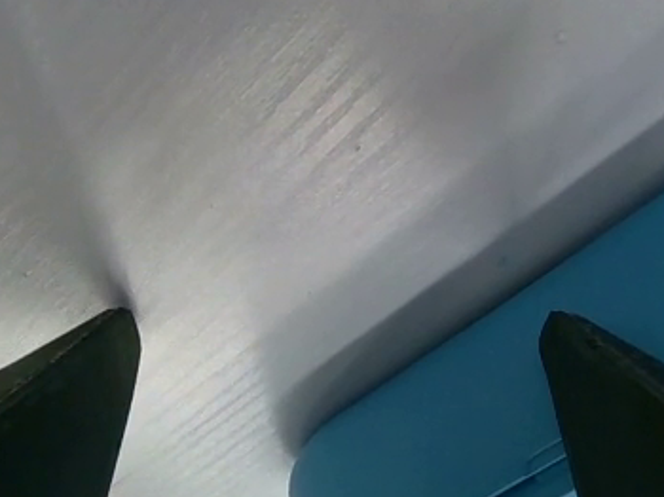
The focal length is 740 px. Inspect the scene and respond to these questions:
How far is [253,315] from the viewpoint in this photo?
0.529ft

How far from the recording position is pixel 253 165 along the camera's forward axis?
0.131 m

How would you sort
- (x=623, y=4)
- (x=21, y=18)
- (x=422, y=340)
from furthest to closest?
(x=422, y=340)
(x=623, y=4)
(x=21, y=18)

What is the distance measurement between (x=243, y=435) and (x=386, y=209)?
8.3 centimetres

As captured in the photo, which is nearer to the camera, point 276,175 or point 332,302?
point 276,175

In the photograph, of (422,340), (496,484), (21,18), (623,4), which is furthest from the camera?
(422,340)

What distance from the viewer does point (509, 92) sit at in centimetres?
13.2

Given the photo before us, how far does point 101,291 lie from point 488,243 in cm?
8.2

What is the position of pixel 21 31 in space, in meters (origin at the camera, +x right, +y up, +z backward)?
(-0.044, 0.031, -0.104)

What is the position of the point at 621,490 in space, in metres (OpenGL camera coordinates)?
(0.043, -0.036, -0.109)

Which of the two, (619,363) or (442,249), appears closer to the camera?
(619,363)

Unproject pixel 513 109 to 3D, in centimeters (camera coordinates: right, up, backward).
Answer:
(3.3, 2.6, -13.5)

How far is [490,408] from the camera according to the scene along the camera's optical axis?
161 mm

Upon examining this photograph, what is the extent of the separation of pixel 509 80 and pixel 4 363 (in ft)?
0.378

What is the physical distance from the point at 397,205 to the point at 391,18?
0.042 m

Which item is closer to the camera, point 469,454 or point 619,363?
point 619,363

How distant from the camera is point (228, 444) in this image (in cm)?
19.8

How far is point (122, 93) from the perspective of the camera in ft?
0.377

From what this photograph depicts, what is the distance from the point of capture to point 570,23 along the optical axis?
0.407 ft

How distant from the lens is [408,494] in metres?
0.165

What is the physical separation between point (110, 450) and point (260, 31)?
78 mm

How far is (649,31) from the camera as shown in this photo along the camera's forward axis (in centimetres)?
12.9

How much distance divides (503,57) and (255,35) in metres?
0.044
